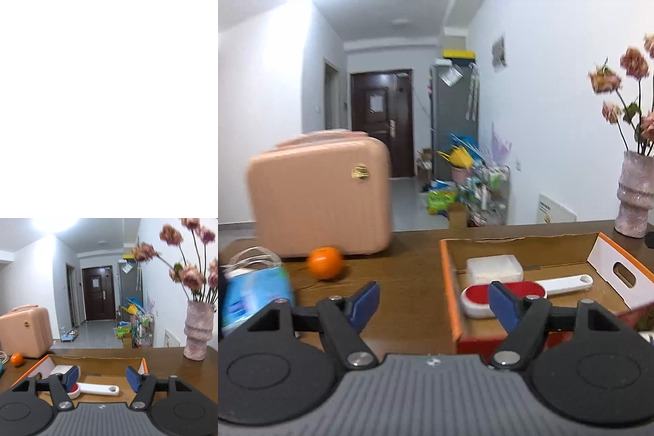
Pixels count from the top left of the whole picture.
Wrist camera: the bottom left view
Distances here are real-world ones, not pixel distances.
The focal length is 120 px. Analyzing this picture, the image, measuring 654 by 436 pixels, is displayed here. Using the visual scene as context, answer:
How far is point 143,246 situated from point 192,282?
0.163m

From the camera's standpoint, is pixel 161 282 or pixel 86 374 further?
pixel 161 282

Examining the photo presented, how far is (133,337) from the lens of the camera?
2.355m

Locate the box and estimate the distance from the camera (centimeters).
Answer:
(102,360), 37.1 centimeters

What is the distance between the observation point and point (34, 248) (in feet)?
7.381

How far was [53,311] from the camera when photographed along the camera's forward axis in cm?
265.2

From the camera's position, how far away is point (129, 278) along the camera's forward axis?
2.781 meters

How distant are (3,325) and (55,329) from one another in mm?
2422

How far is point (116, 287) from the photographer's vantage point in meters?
4.534

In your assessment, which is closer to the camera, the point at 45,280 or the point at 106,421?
the point at 106,421

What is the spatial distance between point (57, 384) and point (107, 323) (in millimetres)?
4296

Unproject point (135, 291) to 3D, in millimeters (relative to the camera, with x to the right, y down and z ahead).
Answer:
(622, -843, 2854)

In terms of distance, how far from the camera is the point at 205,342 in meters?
0.394

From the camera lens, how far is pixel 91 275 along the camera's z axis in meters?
4.484

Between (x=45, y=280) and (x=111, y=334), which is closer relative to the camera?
(x=45, y=280)

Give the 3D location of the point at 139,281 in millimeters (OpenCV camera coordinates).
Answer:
(733, -1091, 2773)

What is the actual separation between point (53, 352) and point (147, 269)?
7.116 ft

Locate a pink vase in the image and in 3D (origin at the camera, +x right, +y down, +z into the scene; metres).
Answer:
[199, 334], at (0.343, 0.017, 0.384)

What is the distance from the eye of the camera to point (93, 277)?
4494 mm
